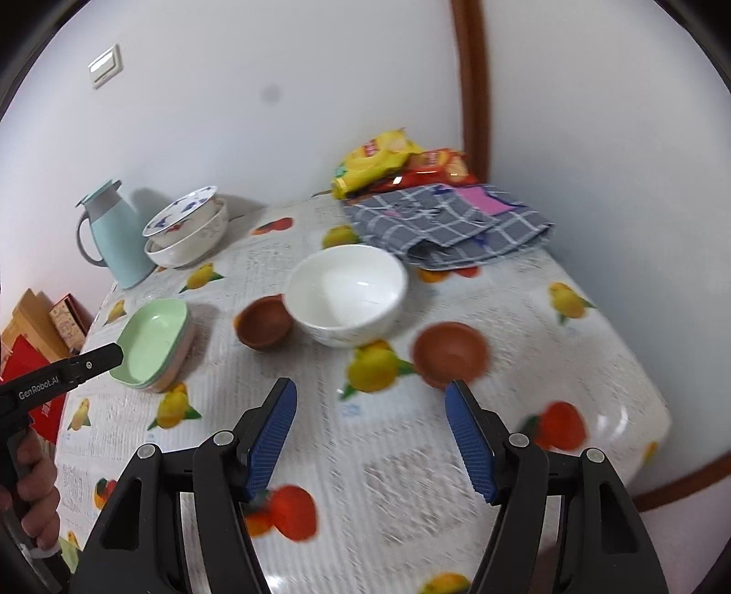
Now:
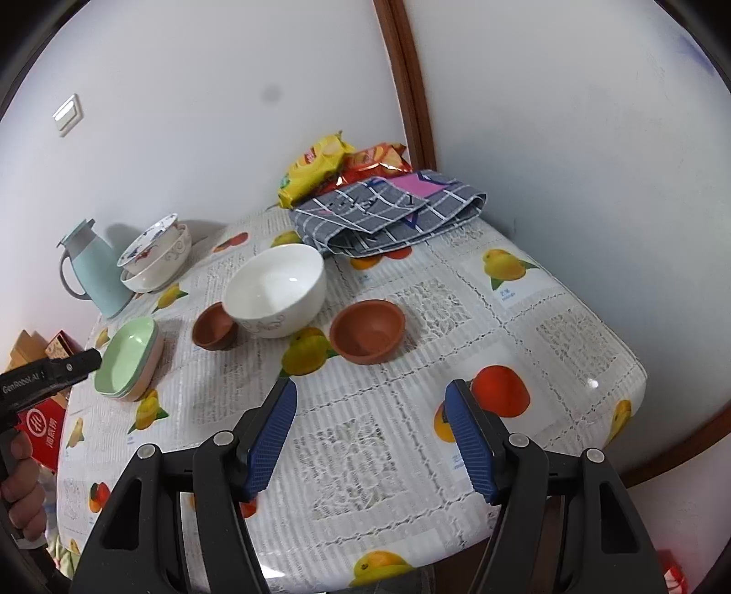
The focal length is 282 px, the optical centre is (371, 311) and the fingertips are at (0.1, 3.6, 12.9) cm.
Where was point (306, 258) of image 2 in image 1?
[381, 264]
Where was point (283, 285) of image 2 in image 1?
[351, 289]
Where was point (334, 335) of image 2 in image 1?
[414, 354]
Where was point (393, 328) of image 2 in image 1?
[472, 355]
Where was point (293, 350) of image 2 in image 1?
[358, 363]
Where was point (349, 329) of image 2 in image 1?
[428, 350]
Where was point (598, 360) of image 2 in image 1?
[638, 404]
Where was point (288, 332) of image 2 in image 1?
[356, 344]
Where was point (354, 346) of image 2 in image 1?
[433, 369]
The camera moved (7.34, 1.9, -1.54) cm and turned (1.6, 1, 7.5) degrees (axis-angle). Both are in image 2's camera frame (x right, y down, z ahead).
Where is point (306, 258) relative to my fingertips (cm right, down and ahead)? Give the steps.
Same point in image 1: (381, 264)
Lens distortion: small
Corrected for the turn = (381, 264) rotated by (-1.6, -1, -7.5) degrees = (370, 271)
Parallax in x = 370 − 306 = 64 px
Pixels from centre = 370 − 371 = -1 px
Depth = (focal length × move right − pixels from centre × move ahead) / parallax = (282 × 7.34 − (-1) × (-1.54)) / 64 = (2069.88 − 1.54) / 64 = 2068.34 / 64 = 32.3 cm
Right of the camera ≈ -7.6 cm
Down from the camera ≈ -6.3 cm
Offset = (right, down, depth) − fingertips = (-7.6, -6.3, 32.3) − (0.1, 3.6, 12.9) = (-7.7, -9.9, 19.4) cm
Would closing now pinch that exact spot? no
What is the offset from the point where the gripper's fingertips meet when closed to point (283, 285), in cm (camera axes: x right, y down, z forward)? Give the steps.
Same point in image 1: (351, 289)
Lens distortion: small
Corrected for the turn = (351, 289) rotated by (-1.6, -1, -7.5) degrees = (344, 300)
Parallax in x = 344 − 283 = 61 px
Pixels from centre = 344 − 371 = -27 px
Depth = (focal length × move right − pixels from centre × move ahead) / parallax = (282 × 7.34 − (-27) × (-1.54)) / 61 = (2069.88 − 41.58) / 61 = 2028.3 / 61 = 33.3 cm
Right of the camera ≈ -10.7 cm
Down from the camera ≈ -3.2 cm
Offset = (right, down, depth) − fingertips = (-10.7, -3.2, 33.3) − (0.1, 3.6, 12.9) = (-10.8, -6.8, 20.4) cm
Would closing now pinch that exact spot? no
